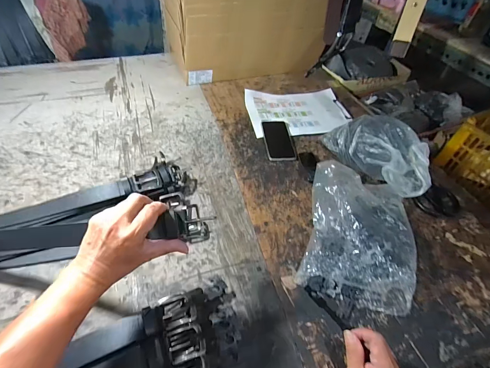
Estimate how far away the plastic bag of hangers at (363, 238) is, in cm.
59.7
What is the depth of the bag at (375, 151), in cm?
69.7
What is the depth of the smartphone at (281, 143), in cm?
82.0
